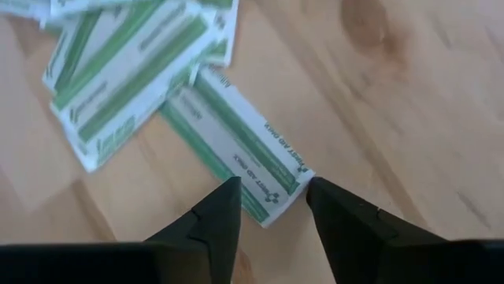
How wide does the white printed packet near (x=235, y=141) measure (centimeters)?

3.3 cm

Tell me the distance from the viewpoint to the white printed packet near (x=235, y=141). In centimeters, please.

11.6 cm

